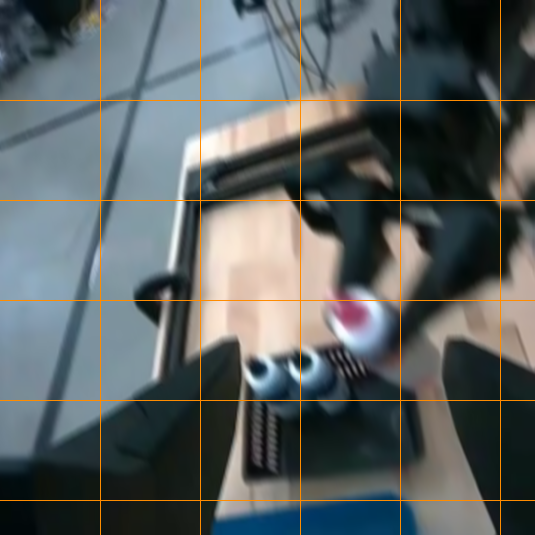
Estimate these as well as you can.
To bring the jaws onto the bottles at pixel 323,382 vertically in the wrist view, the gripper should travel 16.6 cm down.
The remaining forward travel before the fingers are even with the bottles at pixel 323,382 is 24.7 cm.
